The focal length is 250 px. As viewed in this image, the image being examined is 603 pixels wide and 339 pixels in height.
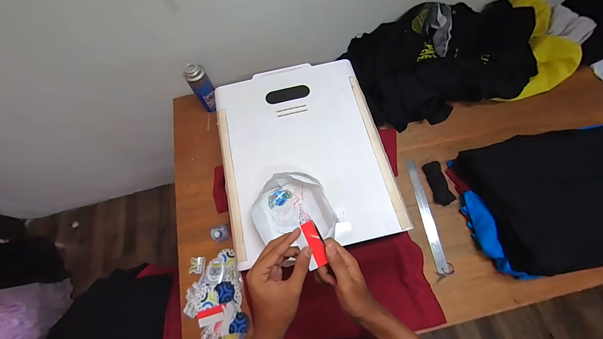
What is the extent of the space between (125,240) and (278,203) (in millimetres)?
1433

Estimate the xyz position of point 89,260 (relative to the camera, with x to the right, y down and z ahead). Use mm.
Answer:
(-1236, 532, 1481)

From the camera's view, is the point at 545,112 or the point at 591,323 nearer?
the point at 545,112

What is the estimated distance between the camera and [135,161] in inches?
63.08

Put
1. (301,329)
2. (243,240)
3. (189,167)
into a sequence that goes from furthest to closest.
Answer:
(189,167) > (301,329) > (243,240)

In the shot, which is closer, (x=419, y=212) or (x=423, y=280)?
(x=423, y=280)

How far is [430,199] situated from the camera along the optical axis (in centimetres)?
74.2

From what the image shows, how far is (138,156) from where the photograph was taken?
5.211 feet

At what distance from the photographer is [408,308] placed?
2.085ft

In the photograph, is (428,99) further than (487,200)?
Yes

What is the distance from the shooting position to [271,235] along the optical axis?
56.5cm

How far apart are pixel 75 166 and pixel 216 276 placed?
138.4 centimetres

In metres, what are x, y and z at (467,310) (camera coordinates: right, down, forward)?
(0.416, 0.354, 0.638)

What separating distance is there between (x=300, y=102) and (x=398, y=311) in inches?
23.47

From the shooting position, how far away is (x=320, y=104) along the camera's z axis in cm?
68.0

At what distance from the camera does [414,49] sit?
81.9cm

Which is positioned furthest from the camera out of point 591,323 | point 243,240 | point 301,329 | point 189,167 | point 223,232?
point 591,323

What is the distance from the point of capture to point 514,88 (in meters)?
0.819

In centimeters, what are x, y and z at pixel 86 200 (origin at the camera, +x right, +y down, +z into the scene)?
(-135.1, 19.3, 160.1)

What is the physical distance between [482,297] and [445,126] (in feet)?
1.638

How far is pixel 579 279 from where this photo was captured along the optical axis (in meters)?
0.642

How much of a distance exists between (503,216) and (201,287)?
79.3 cm

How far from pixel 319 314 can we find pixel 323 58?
811 millimetres
